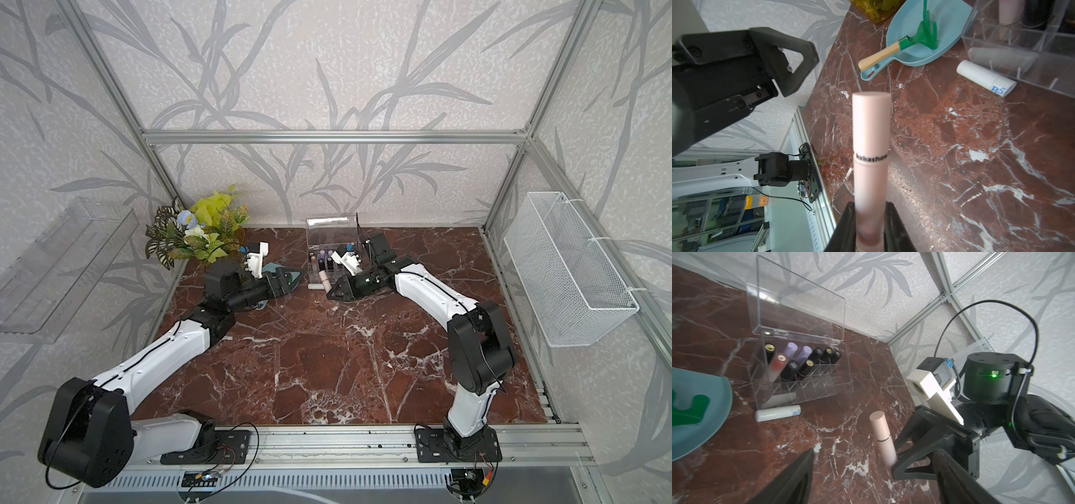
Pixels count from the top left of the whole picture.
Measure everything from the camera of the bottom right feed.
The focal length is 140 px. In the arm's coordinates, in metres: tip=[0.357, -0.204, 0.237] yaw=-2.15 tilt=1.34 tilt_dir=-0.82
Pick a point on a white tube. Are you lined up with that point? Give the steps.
White tube: at (777, 412)
Spot straight below the gripper: (766, 493)
Gap right in the picture ≈ -0.037 m (as if seen from straight overhead; perspective puts the point's pixel right of the landing spot)
Gap up in the picture ≈ 0.105 m
Picture right, in the arm's axes = (cos(yaw), sin(yaw)) = (cos(-2.15), sin(-2.15)) = (-0.547, -0.837)
Picture up, in the arm's axes = (-sin(yaw), cos(yaw)) = (0.837, -0.547)
Move = gap right × picture right + gap up × picture up = -0.037 × (-0.547, -0.837) + 0.105 × (0.837, -0.547) = (0.108, -0.026) m
New position = tip + move = (0.357, -0.204) + (0.108, -0.026) = (0.465, -0.230) m
Distance to move = √(0.108² + (-0.026)²) = 0.111 m
Lined up (within 0.02 m)? 0.111 ≥ 0.02, so no
